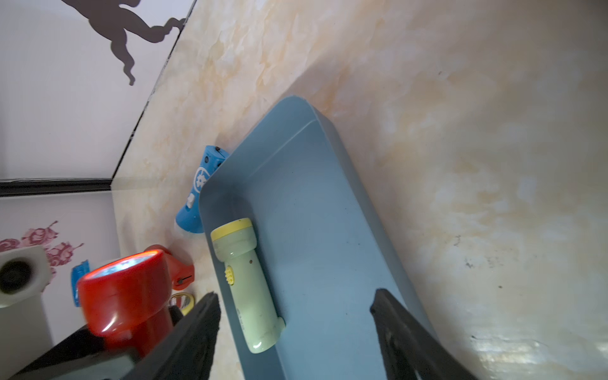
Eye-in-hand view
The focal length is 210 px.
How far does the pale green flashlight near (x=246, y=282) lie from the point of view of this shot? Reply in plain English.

The pale green flashlight near (x=246, y=282) sits 0.22 m from the camera.

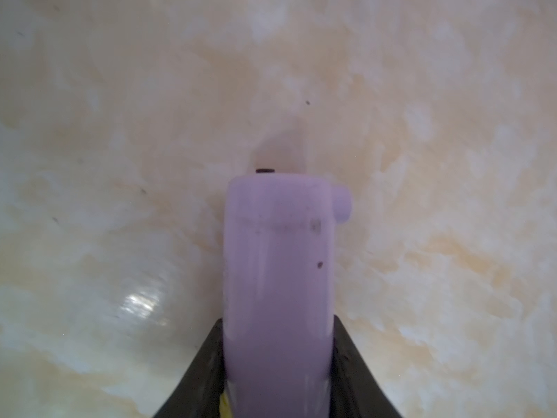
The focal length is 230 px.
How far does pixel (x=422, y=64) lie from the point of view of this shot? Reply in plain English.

Pixel (x=422, y=64) sits 0.10 m from the camera.

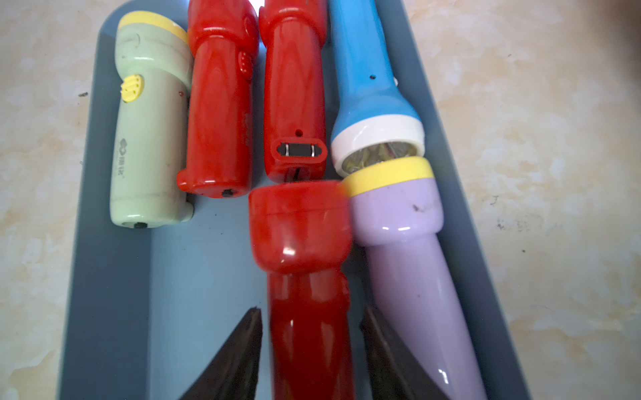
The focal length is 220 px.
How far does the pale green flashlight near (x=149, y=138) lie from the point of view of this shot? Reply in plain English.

The pale green flashlight near (x=149, y=138) sits 0.13 m from the camera.

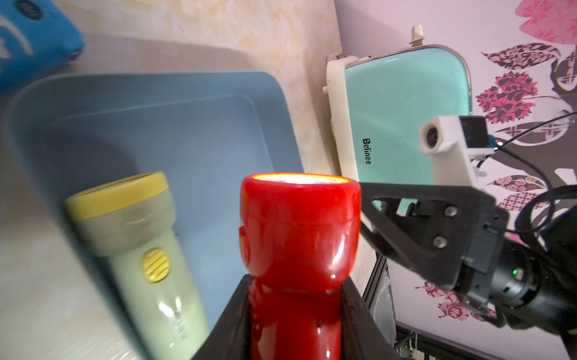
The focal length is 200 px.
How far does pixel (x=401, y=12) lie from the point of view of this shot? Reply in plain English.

Pixel (x=401, y=12) sits 0.45 m from the camera.

